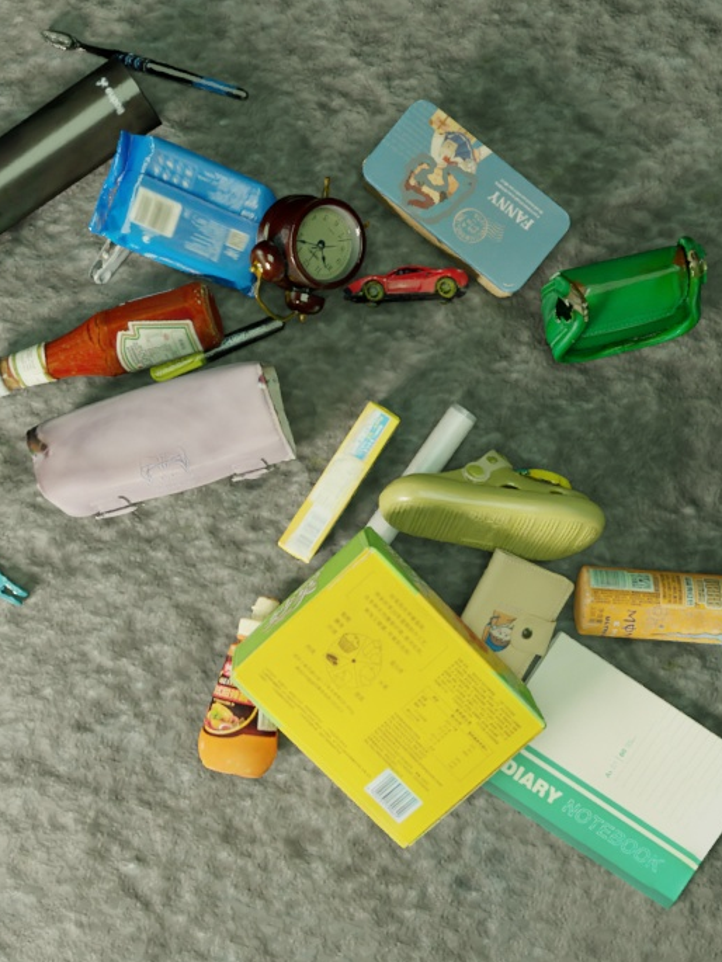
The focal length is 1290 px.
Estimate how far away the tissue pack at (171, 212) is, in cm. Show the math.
Edges: (102, 186), (258, 230)
Physical span: about 13.7 cm
Span in the image = sqrt((258 - 102)^2 + (230 - 186)^2) = 162 px
Depth = focal length * physical span / span in the image = 1290 * 13.7 / 162 = 109.1 cm
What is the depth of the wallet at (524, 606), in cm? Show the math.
Edges: (566, 577), (517, 676)
Physical span: about 9.3 cm
Span in the image = sqrt((566 - 517)^2 + (676 - 577)^2) = 110 px
Depth = focal length * physical span / span in the image = 1290 * 9.3 / 110 = 109.1 cm
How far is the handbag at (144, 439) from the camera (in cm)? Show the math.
Edges: (35, 478), (284, 410)
Physical span: about 21.0 cm
Span in the image = sqrt((284 - 35)^2 + (478 - 410)^2) = 258 px
Depth = focal length * physical span / span in the image = 1290 * 21.0 / 258 = 105.0 cm
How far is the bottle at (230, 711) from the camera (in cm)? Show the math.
Edges: (258, 597), (258, 778)
Physical span: about 15.3 cm
Span in the image = 778 - 597 = 181 px
Depth = focal length * physical span / span in the image = 1290 * 15.3 / 181 = 109.0 cm
